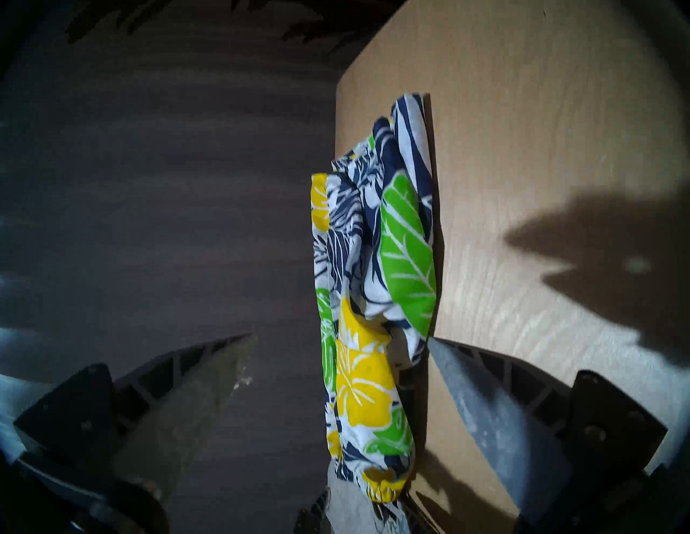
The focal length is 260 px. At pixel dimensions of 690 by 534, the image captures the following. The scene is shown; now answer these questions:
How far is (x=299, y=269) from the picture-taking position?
3.263 ft

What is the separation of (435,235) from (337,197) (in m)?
0.20

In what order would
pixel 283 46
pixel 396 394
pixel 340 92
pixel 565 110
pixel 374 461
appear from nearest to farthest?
pixel 565 110, pixel 396 394, pixel 374 461, pixel 340 92, pixel 283 46

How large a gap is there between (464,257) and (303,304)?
2.836ft

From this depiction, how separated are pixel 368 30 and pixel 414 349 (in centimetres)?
102.9

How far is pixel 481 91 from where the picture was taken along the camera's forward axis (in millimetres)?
180

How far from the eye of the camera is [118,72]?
67.8cm

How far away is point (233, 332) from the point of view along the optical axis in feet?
3.11

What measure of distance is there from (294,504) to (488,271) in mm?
1628

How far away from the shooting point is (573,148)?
124mm

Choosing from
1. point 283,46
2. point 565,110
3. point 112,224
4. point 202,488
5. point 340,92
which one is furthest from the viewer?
point 202,488

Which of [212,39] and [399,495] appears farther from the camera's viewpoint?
[212,39]

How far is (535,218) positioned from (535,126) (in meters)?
0.06

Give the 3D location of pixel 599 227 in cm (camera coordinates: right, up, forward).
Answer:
(13.7, 2.0, 11.6)

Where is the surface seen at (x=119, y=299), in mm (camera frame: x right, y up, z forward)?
(-758, -119, 800)

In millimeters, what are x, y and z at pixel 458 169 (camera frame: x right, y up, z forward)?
(99, 81, 213)

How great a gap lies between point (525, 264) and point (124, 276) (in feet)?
3.48

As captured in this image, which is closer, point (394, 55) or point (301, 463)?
point (394, 55)

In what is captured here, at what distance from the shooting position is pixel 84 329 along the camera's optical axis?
0.77 metres

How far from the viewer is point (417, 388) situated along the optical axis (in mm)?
277

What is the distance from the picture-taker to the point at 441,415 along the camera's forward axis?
24.0cm

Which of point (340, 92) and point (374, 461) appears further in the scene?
point (340, 92)

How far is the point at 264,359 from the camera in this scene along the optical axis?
1007mm
